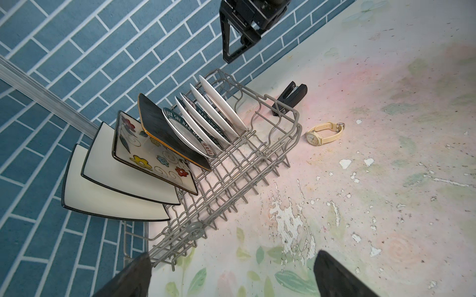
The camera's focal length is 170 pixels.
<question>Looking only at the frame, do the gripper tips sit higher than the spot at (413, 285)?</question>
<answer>yes</answer>
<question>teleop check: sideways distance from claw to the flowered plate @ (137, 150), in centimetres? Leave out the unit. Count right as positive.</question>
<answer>-20.5</answer>
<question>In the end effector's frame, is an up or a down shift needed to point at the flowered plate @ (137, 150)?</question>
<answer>down</answer>
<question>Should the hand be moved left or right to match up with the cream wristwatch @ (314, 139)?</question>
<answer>right</answer>
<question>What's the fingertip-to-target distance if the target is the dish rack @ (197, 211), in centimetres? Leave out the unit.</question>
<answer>29.7</answer>
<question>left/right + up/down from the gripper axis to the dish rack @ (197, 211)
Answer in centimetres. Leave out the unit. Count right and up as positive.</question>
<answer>(-7.9, -18.1)</answer>
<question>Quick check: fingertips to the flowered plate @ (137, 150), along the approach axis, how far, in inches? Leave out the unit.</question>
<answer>10.5</answer>
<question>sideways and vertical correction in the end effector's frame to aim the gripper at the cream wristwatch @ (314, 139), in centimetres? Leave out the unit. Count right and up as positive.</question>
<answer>(17.5, -3.8)</answer>
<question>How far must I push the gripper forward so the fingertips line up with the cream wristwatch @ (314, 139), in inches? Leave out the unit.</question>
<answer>10.7</answer>
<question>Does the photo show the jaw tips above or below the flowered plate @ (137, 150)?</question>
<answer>below</answer>
